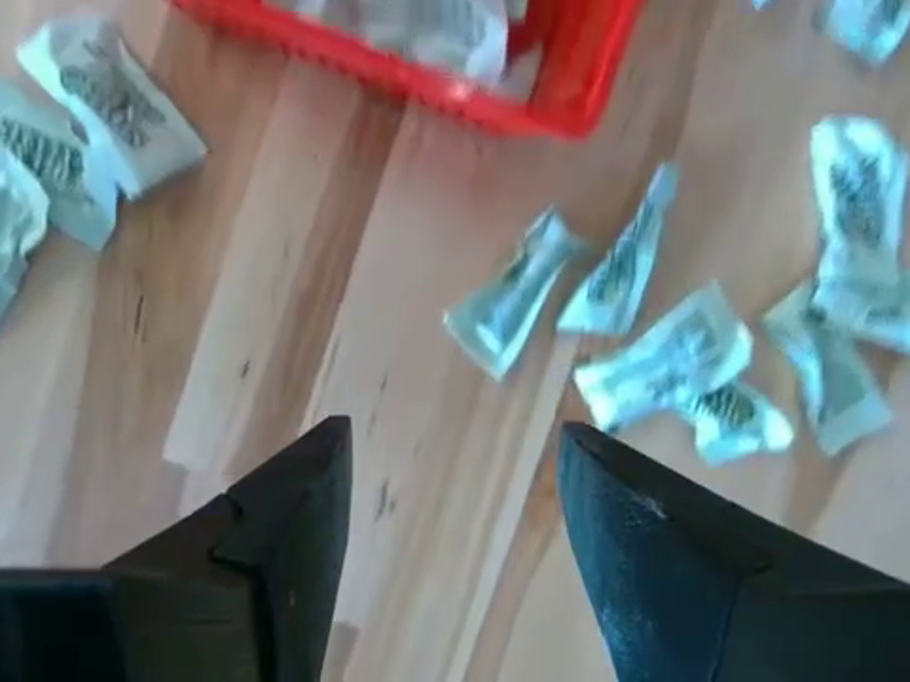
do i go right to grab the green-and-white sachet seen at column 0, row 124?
No.

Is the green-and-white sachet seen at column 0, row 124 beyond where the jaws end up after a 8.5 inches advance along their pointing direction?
No.

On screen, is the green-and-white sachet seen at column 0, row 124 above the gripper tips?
Yes.

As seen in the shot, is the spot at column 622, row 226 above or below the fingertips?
Above.

